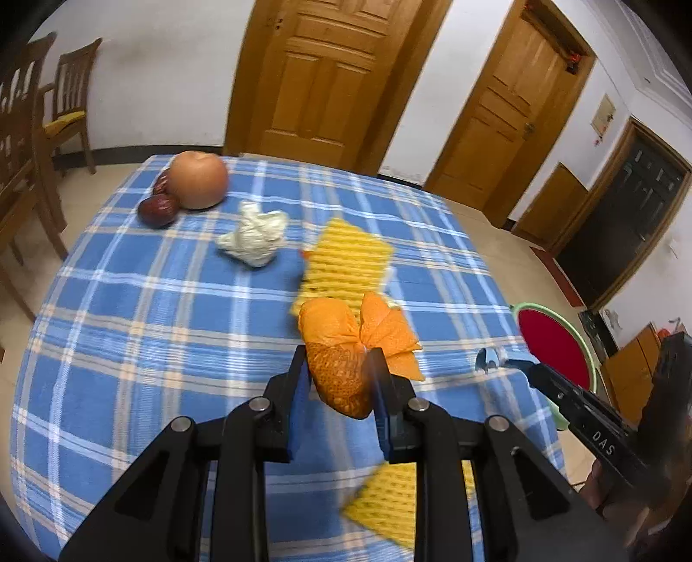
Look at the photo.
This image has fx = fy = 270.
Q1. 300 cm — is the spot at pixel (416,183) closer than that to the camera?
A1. yes

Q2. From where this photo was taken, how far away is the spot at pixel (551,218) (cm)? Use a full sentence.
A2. Measured from the camera, the spot at pixel (551,218) is 201.5 cm away.

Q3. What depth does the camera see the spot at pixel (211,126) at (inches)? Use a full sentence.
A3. The range from the camera to the spot at pixel (211,126) is 46.0 in.

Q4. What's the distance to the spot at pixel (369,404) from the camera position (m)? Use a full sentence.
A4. The camera sees the spot at pixel (369,404) at a depth of 0.104 m.

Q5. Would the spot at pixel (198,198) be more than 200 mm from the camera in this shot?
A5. yes

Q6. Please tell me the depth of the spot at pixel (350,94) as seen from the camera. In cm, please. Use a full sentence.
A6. The range from the camera to the spot at pixel (350,94) is 134.2 cm.

